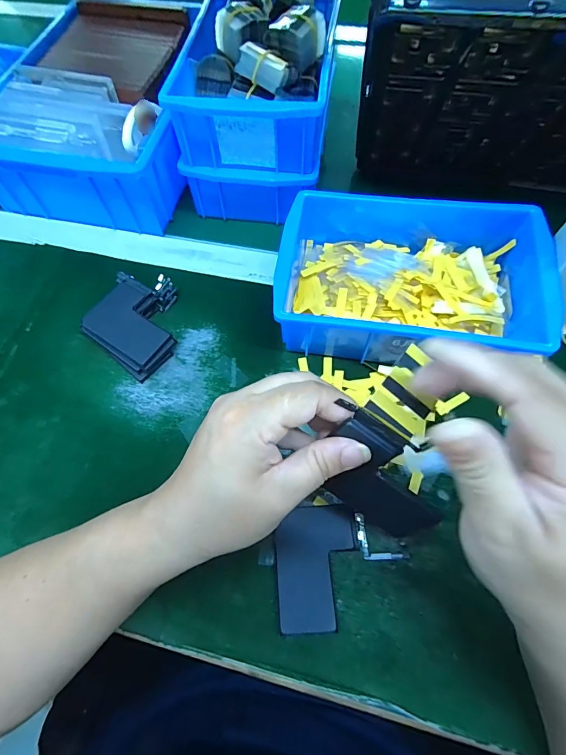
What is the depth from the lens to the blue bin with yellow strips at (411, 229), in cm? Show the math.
Opposite edges: (273, 275), (563, 295)
True size across the line of sight ≈ 24.6 cm
Apparent size = √((563 - 273)² + (295 - 275)²) = 291 px
Focal length ≈ 380 px
Depth = focal length · true size / apparent size = 380 · 24.6 / 291 = 32.1 cm
